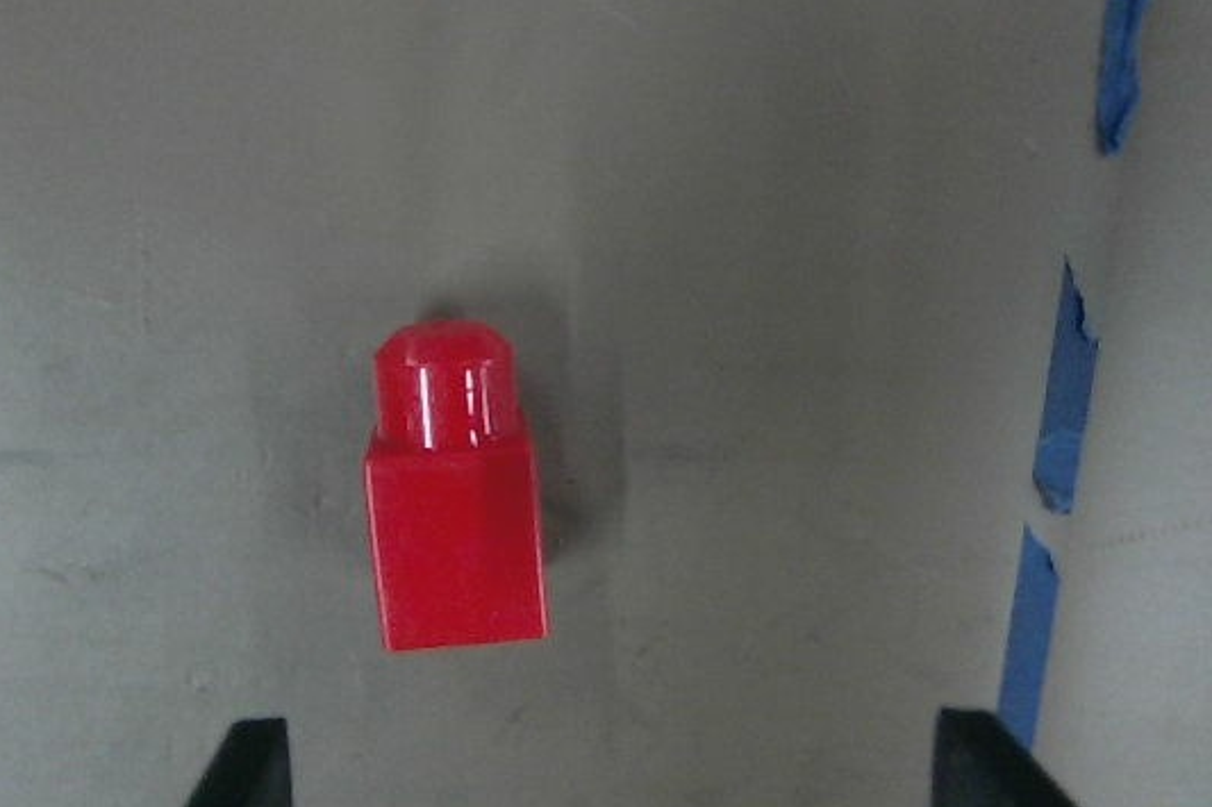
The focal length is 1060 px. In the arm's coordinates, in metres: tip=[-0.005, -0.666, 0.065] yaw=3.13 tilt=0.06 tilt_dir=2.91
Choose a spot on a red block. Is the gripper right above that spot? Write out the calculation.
Red block: pixel (449, 460)
Spot straight below the gripper: (564, 587)
Gap right in the picture ≈ -0.023 m
Gap up in the picture ≈ 0.036 m
Picture right, in the arm's axes = (cos(yaw), sin(yaw)) = (cos(3.13), sin(3.13)) = (-1.000, 0.012)
Picture up, in the arm's axes = (-sin(yaw), cos(yaw)) = (-0.012, -1.000)
Move = gap right × picture right + gap up × picture up = -0.023 × (-1.000, 0.012) + 0.036 × (-0.012, -1.000) = (0.023, -0.036) m
New position = tip + move = (-0.005, -0.666) + (0.023, -0.036) = (0.018, -0.702) m
Length of the move = √(0.023² + (-0.036)²) = 0.043 m
Lined up (within 0.02 m)? 0.043 ≥ 0.02, so no
